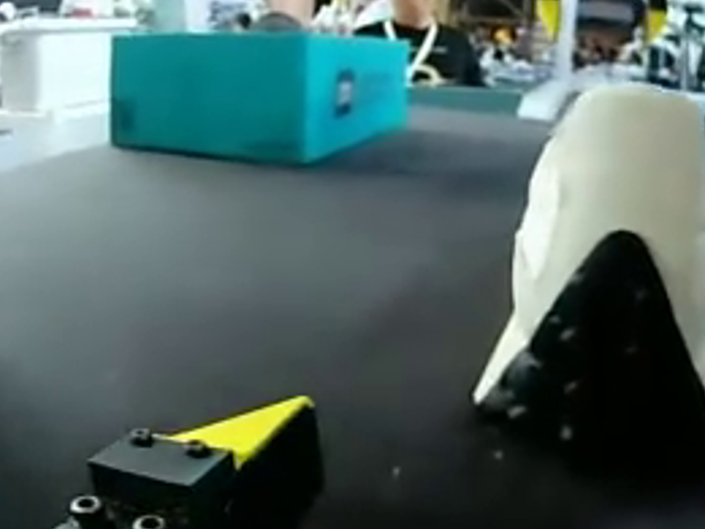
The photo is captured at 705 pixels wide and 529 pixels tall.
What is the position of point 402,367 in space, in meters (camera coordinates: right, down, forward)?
(0.020, 0.044, 0.243)

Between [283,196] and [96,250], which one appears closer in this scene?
[96,250]

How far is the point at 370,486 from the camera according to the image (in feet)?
0.578

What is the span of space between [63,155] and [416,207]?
456 millimetres

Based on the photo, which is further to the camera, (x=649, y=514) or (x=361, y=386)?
(x=361, y=386)

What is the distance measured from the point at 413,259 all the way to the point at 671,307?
0.726 feet

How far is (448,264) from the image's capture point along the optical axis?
356 millimetres

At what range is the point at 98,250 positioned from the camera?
0.366 meters

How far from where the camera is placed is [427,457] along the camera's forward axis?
18.8cm

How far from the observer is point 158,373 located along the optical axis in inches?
9.29

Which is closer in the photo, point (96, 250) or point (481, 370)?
point (481, 370)

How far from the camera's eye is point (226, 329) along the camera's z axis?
27.4 centimetres

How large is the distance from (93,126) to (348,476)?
84.0 cm

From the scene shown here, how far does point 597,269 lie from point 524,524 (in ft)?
0.264

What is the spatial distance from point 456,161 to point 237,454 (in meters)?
0.599

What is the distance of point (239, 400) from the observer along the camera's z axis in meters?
0.221

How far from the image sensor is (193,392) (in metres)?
0.225

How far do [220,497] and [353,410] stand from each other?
139 millimetres

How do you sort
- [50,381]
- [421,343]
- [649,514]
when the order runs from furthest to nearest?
[421,343]
[50,381]
[649,514]

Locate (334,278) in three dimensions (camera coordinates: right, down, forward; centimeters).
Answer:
(-1.0, 0.8, 33.5)

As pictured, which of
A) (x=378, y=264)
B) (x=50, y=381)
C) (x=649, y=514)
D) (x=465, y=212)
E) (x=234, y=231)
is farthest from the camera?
(x=465, y=212)

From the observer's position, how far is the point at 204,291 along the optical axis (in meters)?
0.312

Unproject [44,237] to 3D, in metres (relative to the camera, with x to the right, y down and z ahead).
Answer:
(-0.233, -0.012, 0.384)
